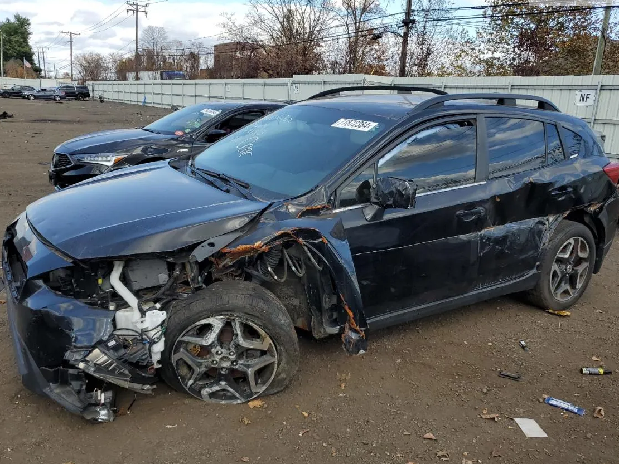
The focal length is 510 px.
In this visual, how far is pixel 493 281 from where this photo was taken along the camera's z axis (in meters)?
4.00

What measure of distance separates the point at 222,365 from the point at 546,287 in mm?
2991

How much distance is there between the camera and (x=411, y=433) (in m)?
2.93

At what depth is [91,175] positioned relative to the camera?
273 inches

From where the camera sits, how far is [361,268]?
326 cm

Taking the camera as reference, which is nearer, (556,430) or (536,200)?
(556,430)

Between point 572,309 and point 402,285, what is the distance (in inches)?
91.5

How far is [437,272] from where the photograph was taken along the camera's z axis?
361 cm

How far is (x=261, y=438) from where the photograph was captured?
2.82m

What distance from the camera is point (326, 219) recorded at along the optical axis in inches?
122

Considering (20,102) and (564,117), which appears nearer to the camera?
(564,117)

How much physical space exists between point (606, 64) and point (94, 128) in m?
25.9

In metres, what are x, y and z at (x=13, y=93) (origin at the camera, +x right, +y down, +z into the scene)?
(-32.37, -15.09, 55.79)

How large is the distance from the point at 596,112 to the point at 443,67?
2213 centimetres

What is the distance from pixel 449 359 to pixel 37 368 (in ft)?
8.96

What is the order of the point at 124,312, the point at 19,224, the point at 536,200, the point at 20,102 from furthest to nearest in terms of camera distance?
the point at 20,102 > the point at 536,200 > the point at 19,224 > the point at 124,312

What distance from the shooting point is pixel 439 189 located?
3602 millimetres

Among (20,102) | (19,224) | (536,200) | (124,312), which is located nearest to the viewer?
(124,312)

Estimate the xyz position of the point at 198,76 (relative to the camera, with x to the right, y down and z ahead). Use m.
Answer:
(-12.65, -17.75, 58.71)

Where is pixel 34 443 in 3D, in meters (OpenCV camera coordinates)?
(-1.45, 1.12, 2.66)

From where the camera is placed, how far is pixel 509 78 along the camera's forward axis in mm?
14930

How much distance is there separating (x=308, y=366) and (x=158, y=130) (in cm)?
568
